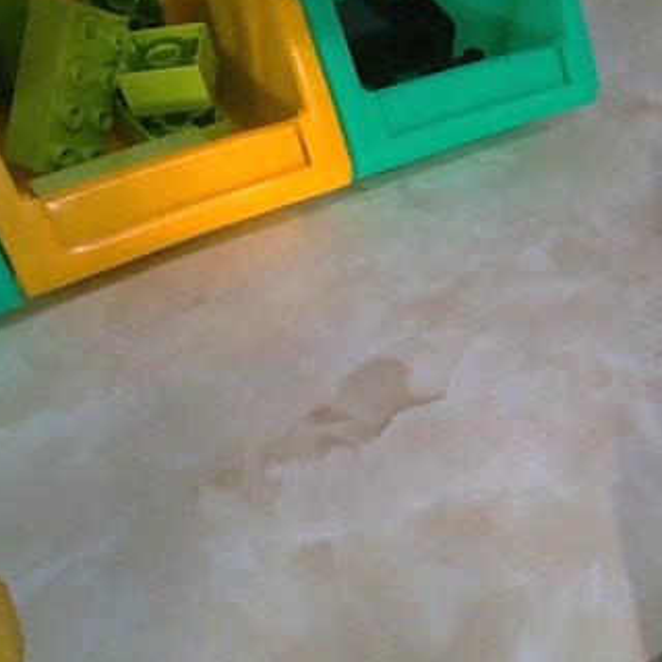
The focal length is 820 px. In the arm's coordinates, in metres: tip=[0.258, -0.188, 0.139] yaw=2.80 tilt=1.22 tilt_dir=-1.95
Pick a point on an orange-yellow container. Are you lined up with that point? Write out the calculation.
Orange-yellow container: at (162, 199)
Where the gripper would land if lowered straight down: below the image
Offset right in the image ≈ -0.081 m
Offset up in the image ≈ 0.179 m
Image right, in the arm's axes = (cos(yaw), sin(yaw)) = (cos(2.80), sin(2.80)) = (-0.942, 0.335)
Image up, in the arm's axes = (-sin(yaw), cos(yaw)) = (-0.335, -0.942)
Move = offset right × image right + offset up × image up = -0.081 × (-0.942, 0.335) + 0.179 × (-0.335, -0.942) = (0.016, -0.196) m
Target = tip + move = (0.258, -0.188) + (0.016, -0.196) = (0.274, -0.384) m
Length of the move = √(0.016² + (-0.196)²) = 0.197 m
Lined up (within 0.02 m)? 0.197 ≥ 0.02, so no
